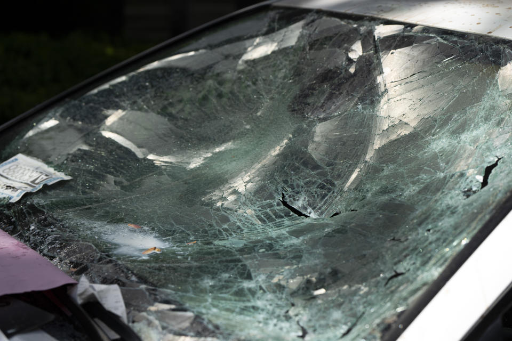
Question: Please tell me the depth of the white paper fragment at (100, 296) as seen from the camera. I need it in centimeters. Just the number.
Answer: 153.6

